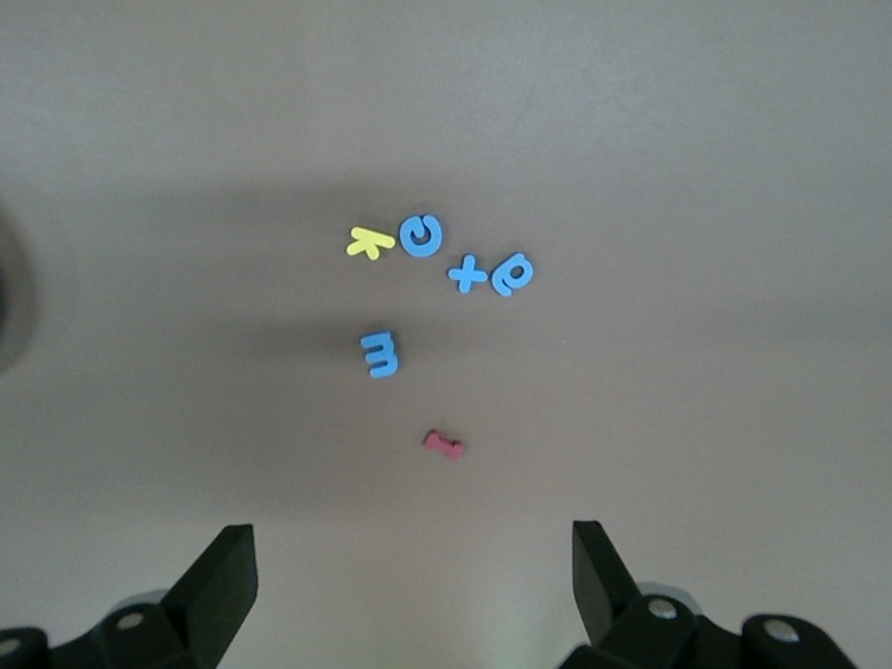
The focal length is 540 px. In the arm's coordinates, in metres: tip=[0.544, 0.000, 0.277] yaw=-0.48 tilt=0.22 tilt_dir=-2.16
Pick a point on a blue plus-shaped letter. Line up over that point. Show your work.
Blue plus-shaped letter: at (466, 275)
Where the gripper would land: (439, 296)
Gap right in the image ≈ 0.020 m
Gap up in the image ≈ 0.017 m
Image right, in the arm's axes = (cos(yaw), sin(yaw)) = (cos(-0.48), sin(-0.48)) = (0.887, -0.462)
Image up, in the arm's axes = (-sin(yaw), cos(yaw)) = (0.462, 0.887)
Move = gap right × image right + gap up × image up = 0.020 × (0.887, -0.462) + 0.017 × (0.462, 0.887) = (0.026, 0.006) m
New position = tip + move = (0.544, 0.000) + (0.026, 0.006) = (0.570, 0.006) m
Length of the move = √(0.026² + 0.006²) = 0.027 m
Lined up to begin with (within 0.02 m)? 0.027 ≥ 0.02, so no
